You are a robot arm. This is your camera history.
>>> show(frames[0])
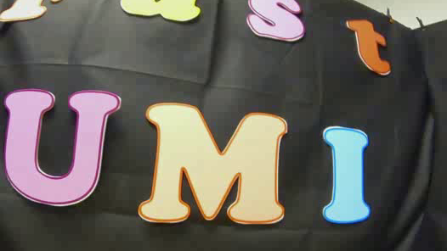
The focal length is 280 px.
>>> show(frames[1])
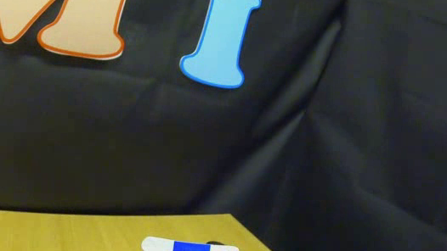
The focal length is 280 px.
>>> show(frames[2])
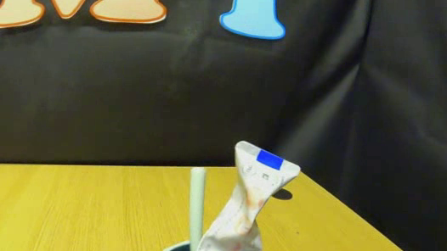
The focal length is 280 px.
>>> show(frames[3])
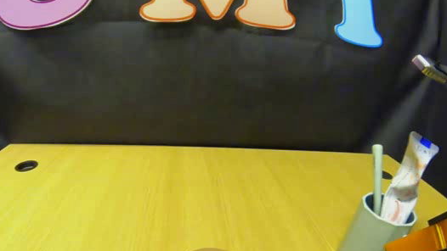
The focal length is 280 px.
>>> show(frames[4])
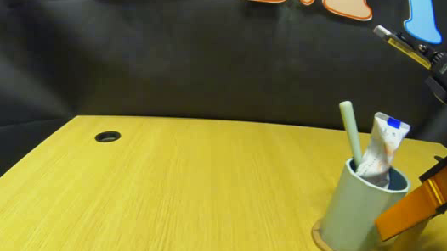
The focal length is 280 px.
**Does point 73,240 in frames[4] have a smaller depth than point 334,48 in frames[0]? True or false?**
true

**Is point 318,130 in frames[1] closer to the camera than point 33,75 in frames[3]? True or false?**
false

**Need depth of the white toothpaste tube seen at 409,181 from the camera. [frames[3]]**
10.1 in

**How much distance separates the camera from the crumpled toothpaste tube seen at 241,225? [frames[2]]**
6.2 in

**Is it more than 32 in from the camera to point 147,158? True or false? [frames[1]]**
false

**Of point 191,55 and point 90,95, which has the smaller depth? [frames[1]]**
point 90,95

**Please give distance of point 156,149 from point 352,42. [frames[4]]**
20.1 in

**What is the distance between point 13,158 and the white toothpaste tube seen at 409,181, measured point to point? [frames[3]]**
28.2 in

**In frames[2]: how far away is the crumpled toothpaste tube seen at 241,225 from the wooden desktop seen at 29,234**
12.0 in

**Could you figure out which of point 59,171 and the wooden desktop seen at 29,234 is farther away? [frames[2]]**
point 59,171

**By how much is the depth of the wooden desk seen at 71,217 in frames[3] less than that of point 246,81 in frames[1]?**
10.3 in

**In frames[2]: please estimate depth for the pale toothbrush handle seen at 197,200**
8.0 in

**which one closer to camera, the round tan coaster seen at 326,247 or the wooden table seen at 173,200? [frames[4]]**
the round tan coaster

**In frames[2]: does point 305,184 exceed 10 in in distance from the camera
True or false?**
true

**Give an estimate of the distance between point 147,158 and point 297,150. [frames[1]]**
17.9 in

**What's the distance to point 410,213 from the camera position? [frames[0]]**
26.2 in

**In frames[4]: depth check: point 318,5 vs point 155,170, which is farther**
point 318,5

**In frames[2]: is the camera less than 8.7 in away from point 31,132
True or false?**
false

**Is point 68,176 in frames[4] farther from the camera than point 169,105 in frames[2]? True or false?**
false

